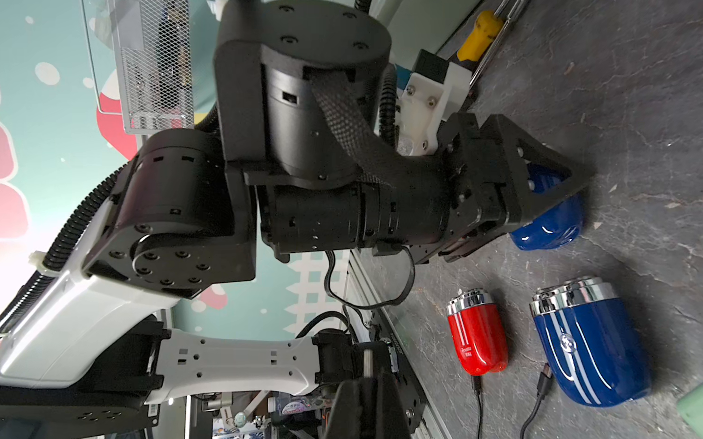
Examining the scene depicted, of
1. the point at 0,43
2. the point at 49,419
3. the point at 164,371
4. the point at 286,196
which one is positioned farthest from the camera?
the point at 0,43

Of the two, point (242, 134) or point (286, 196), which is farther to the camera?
point (286, 196)

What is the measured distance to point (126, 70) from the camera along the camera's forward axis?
0.426m

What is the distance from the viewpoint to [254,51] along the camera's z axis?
0.116 metres

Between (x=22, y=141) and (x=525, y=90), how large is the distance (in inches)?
30.34

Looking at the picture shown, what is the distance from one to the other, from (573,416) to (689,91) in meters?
0.208

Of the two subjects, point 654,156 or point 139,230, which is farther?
point 654,156

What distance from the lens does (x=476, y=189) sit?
16.6 centimetres

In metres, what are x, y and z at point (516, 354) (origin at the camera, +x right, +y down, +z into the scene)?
(0.149, 0.113, 0.271)

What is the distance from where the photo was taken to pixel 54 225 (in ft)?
2.021

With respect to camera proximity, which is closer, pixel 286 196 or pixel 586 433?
pixel 286 196

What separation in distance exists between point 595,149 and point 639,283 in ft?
0.288

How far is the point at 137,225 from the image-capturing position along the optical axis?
0.485 feet

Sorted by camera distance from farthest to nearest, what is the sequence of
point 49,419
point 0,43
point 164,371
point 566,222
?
point 0,43 > point 164,371 > point 49,419 > point 566,222

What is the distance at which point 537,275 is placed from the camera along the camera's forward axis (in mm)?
253

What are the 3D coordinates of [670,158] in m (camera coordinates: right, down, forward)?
(0.182, -0.032, 0.171)

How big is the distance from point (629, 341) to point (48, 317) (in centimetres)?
35.5

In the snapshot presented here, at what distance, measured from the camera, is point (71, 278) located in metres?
0.189

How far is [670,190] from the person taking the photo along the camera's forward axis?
17.1 cm

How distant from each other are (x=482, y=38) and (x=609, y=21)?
114mm

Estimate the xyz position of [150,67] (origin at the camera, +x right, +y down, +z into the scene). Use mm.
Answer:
(-269, -190, 437)

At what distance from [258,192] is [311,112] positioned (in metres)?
0.058

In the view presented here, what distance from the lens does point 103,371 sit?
0.291 m
